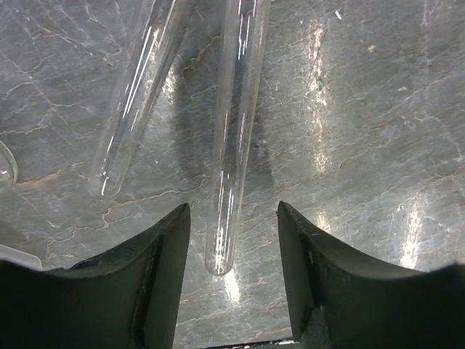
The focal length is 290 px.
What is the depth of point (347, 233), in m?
0.18
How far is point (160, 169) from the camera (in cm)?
15.5
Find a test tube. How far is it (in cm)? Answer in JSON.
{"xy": [245, 17], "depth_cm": 11.9}
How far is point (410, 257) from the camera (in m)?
0.19
